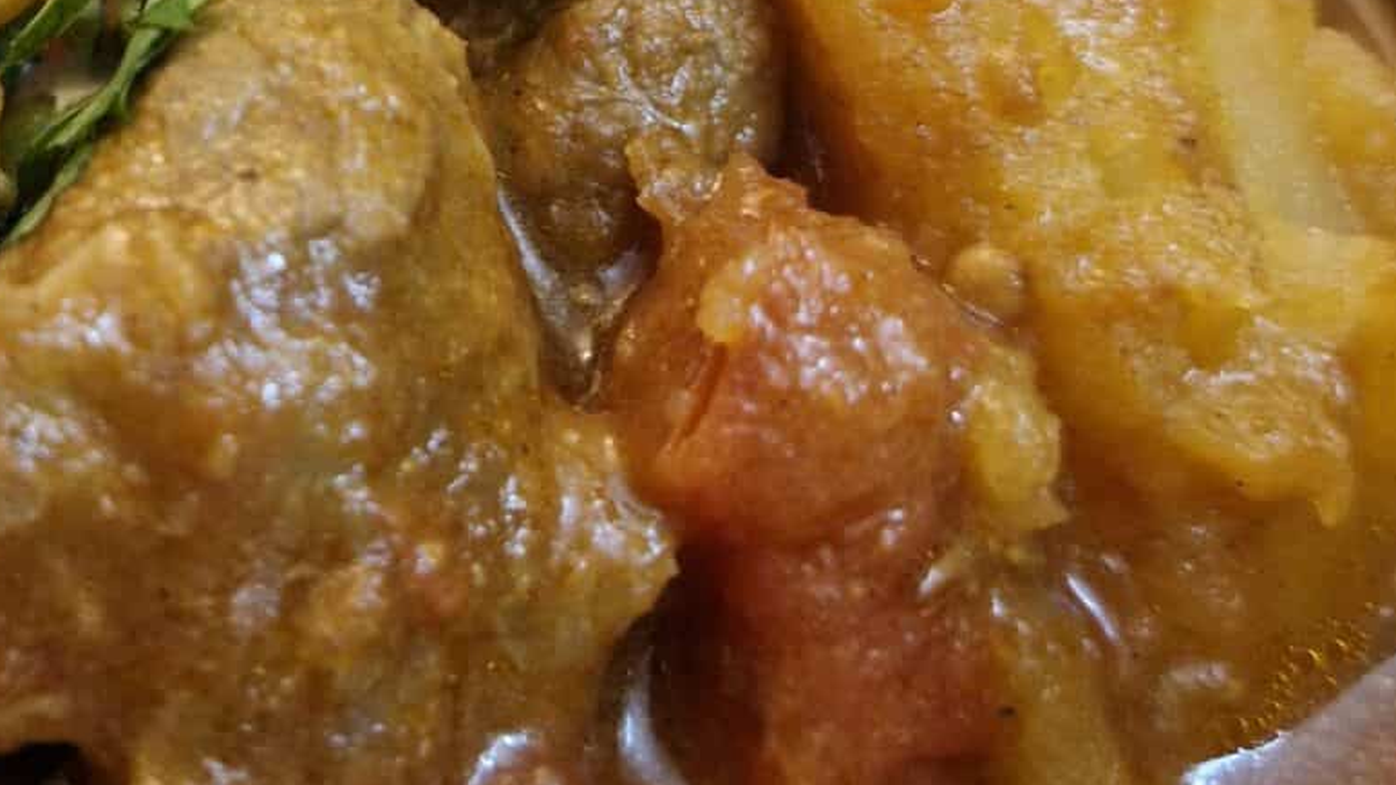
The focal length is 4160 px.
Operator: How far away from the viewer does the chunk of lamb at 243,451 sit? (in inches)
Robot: It's 5.9 inches away.
